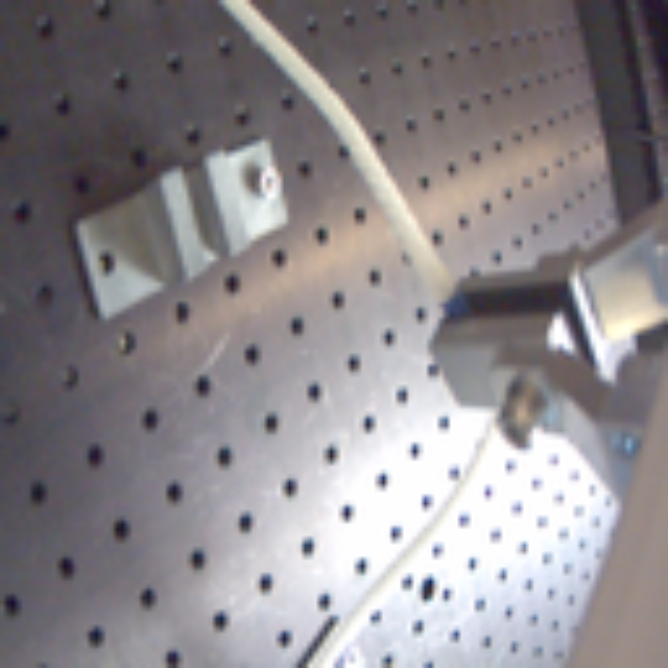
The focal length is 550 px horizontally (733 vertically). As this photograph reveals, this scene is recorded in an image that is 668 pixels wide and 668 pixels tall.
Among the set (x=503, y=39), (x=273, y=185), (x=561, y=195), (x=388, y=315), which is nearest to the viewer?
(x=273, y=185)

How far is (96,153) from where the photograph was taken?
0.191 m

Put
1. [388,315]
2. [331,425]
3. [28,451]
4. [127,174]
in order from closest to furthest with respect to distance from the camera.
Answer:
[28,451], [127,174], [331,425], [388,315]

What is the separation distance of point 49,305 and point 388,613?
204 millimetres

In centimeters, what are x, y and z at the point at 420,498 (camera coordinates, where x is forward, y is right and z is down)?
(29.3, 4.4, 6.6)

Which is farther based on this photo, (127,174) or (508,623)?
(508,623)

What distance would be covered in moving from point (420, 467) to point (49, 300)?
0.643ft

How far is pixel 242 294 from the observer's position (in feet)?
0.753

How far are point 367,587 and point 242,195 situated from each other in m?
0.158

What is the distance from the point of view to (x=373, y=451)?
27.3 cm

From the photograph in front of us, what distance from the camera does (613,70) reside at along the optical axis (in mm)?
480

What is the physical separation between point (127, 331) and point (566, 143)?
33.9cm

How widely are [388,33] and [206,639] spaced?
245 millimetres

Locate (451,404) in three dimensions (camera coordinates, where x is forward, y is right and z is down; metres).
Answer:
(0.307, 0.064, 0.028)

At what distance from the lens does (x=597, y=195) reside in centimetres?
42.2

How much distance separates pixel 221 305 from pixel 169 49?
8.4 cm

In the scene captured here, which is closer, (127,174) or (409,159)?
(127,174)

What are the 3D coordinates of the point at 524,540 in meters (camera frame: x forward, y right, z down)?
(0.357, 0.129, 0.105)

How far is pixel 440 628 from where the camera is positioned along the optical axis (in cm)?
30.6

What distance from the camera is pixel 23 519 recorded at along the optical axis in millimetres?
174

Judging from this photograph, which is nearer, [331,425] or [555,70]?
[331,425]

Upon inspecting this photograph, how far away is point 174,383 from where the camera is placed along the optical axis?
8.31 inches

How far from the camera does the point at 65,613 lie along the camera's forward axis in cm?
18.2
